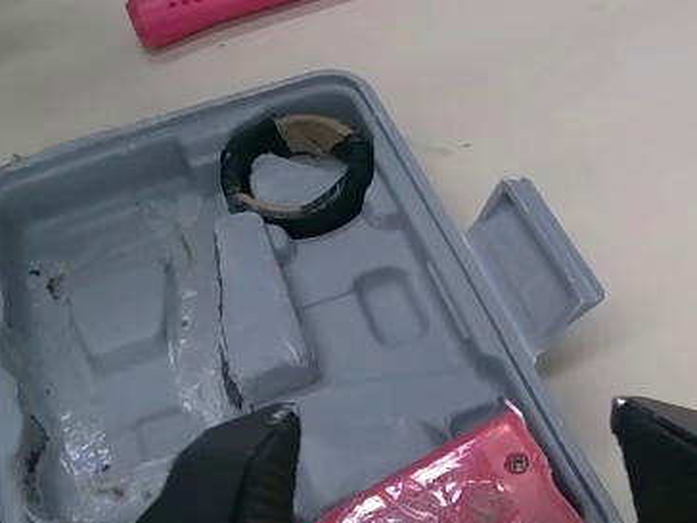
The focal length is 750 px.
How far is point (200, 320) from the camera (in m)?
0.21
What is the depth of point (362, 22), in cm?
30.8
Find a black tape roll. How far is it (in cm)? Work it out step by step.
Position in the image: (301, 133)
Endpoints: (228, 142), (362, 198)
Span in pixels = √((362 - 228)² + (198 - 142)²) = 145 px
Physical span ≈ 4.5 cm
Distance from the camera = focal length × physical span / span in pixels = 750 × 4.5 / 145 = 23.3 cm
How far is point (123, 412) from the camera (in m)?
0.19
